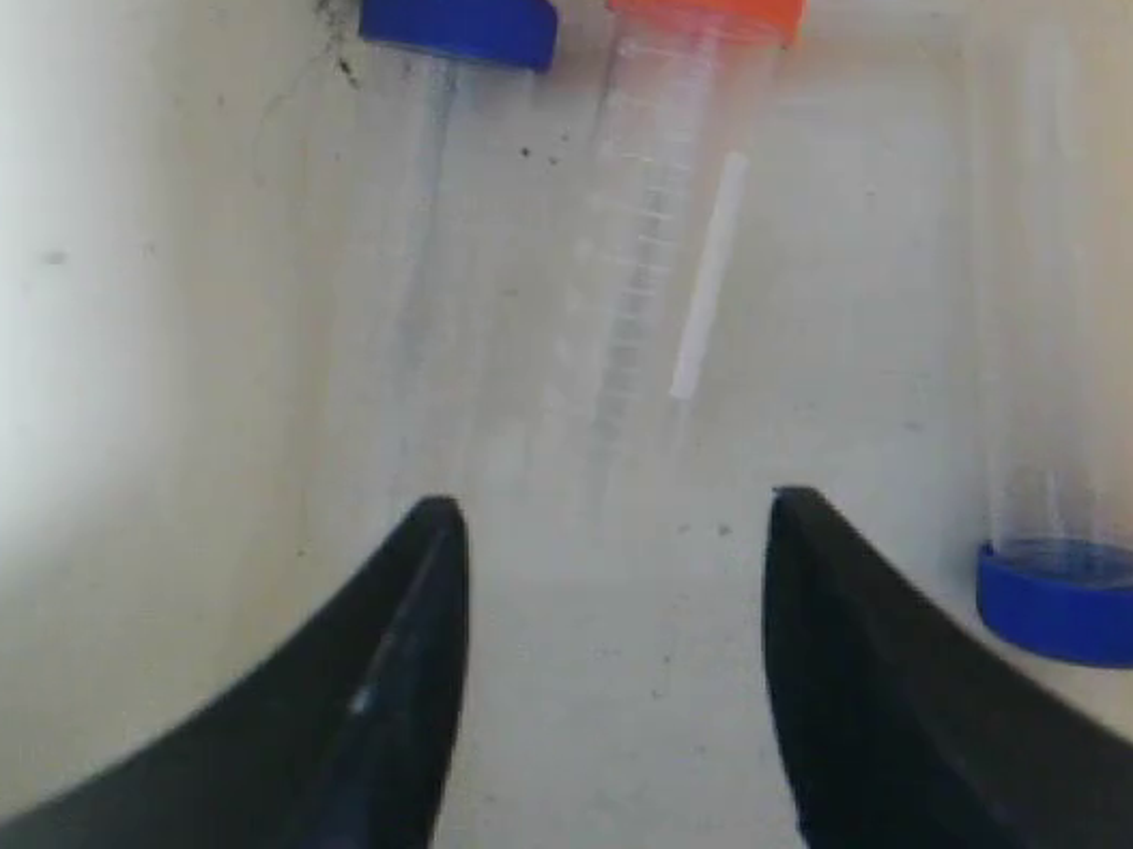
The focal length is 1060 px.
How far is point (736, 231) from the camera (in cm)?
20.6
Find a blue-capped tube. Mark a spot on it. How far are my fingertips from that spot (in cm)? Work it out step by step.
Where the fingertips would meet: pixel (613, 568), depth ≈ 12.0 cm
Blue-capped tube: pixel (456, 16), depth ≈ 18.5 cm
Ahead = object depth − fingertip depth = 18.5 − 12.0 = 6.5 cm
Right of the fingertips ≈ -2.7 cm
Down from the fingertips ≈ -7.9 cm
Total distance = √(ahead² + right² + down²) = √(6.5² + (-2.7)² + (-7.9)²) = 10.6 cm
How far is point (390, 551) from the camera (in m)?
0.10
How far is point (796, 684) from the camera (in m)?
0.11
